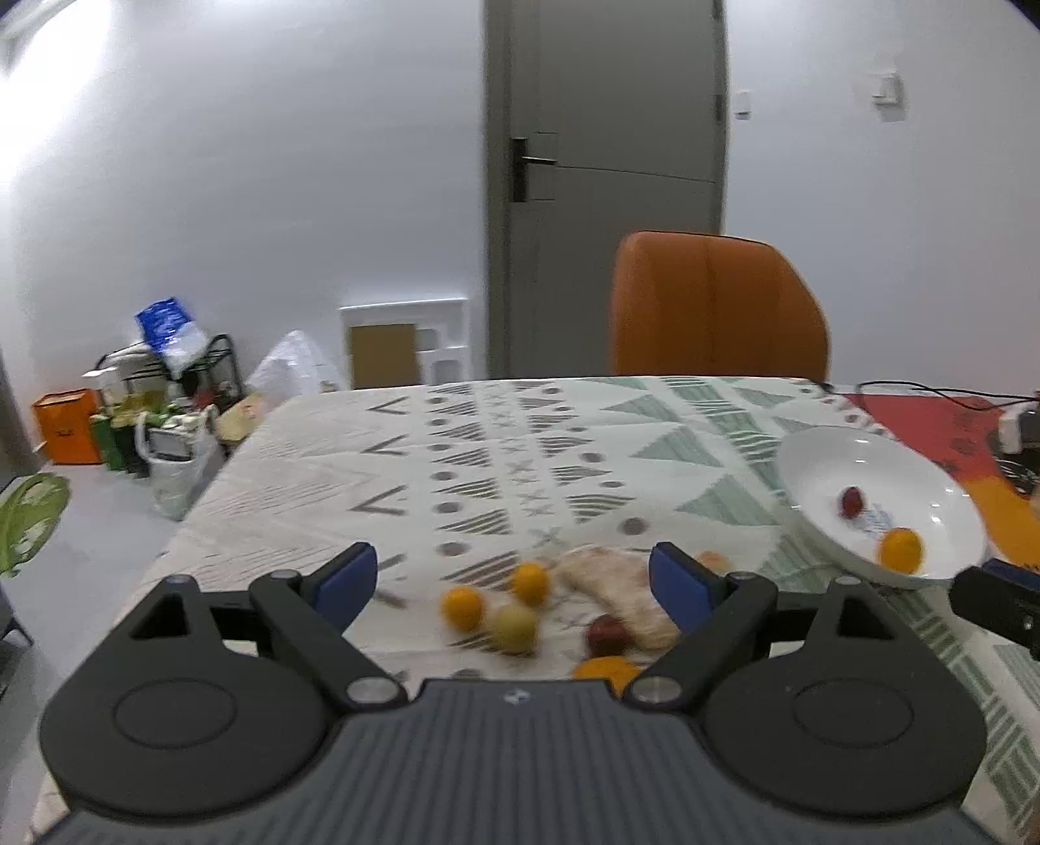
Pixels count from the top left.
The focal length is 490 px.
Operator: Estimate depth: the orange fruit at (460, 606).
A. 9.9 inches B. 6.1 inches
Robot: A.
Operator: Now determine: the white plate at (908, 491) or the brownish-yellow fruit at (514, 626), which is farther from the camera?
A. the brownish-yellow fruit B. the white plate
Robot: B.
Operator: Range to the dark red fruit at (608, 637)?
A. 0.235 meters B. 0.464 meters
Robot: A.
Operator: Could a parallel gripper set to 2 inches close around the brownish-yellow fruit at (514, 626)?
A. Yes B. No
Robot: A.
